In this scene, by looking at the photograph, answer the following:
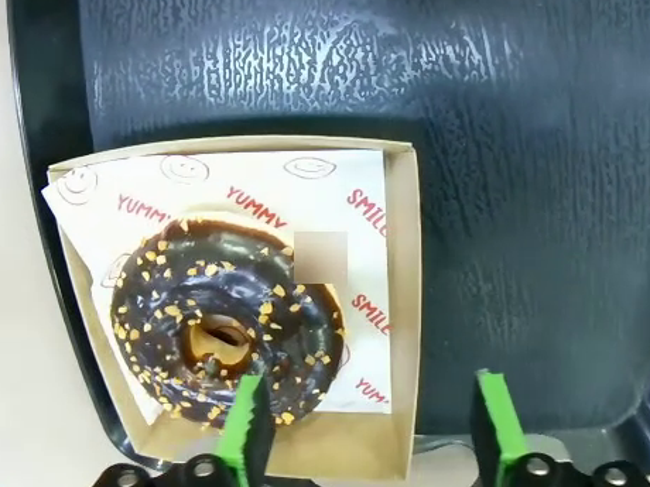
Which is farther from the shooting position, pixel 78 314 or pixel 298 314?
pixel 78 314

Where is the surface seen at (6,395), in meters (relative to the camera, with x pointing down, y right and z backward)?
(0.098, -0.212, -0.283)

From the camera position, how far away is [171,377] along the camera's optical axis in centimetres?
19.4

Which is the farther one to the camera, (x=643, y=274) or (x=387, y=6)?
(x=643, y=274)

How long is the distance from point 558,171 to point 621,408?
0.427 ft

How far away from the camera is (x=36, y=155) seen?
0.18 meters

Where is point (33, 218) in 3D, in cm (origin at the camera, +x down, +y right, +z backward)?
(-1.3, -14.4, -22.4)

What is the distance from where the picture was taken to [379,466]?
207 mm

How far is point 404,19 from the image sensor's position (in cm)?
16.4

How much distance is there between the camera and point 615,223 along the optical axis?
0.18 m

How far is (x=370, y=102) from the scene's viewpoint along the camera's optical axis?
0.18 meters

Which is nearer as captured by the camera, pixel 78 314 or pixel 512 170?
pixel 512 170

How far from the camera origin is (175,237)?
6.90 inches

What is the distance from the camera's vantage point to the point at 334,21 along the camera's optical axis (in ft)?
0.55

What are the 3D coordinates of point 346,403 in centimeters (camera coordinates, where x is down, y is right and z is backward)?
(6.6, 0.9, -20.5)

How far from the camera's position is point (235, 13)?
17.1 centimetres

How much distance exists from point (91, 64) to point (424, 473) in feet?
0.79

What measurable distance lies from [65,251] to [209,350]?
6.8 cm

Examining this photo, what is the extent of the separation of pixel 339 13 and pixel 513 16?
0.06 metres

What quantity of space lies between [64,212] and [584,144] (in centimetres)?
19.3

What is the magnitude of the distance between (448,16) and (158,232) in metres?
0.13
